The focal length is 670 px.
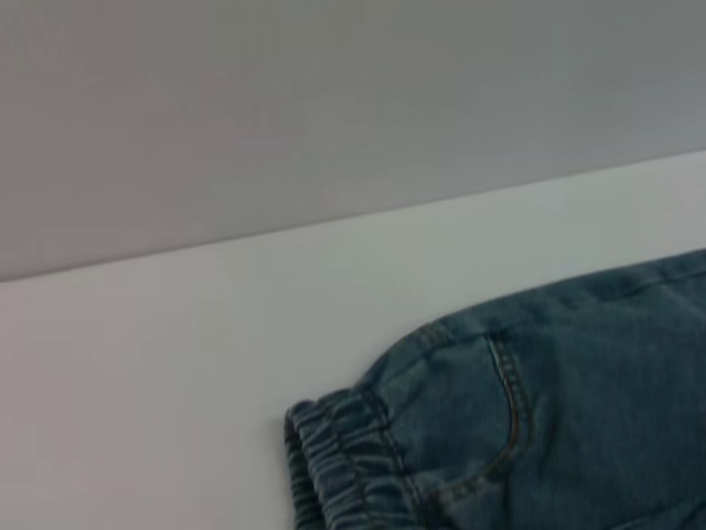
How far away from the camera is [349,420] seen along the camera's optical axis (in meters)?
0.372

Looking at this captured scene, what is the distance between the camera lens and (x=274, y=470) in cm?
35.7

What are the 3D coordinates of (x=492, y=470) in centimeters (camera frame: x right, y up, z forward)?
(7.6, -10.4, 34.9)

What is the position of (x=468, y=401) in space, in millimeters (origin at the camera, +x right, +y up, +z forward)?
(69, -75, 379)

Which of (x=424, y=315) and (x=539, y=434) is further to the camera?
(x=424, y=315)

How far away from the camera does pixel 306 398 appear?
39.4 centimetres

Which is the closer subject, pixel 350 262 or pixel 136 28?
pixel 136 28

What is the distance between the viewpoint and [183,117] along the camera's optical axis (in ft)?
1.236

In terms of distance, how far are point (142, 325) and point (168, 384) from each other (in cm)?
6.0

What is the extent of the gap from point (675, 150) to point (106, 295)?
41.9 cm

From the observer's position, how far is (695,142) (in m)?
0.483

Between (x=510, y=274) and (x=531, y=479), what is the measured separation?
0.537ft

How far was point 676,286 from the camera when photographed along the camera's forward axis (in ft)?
1.478

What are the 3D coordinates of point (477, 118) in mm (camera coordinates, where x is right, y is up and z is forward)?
(81, 93, 418)

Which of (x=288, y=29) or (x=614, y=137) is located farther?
(x=614, y=137)

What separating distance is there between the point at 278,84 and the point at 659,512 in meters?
0.292

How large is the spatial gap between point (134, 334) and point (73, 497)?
12.0cm

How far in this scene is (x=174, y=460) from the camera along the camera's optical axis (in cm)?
36.5

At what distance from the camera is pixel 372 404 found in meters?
0.382

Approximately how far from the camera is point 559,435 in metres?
0.363

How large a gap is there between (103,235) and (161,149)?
0.090m
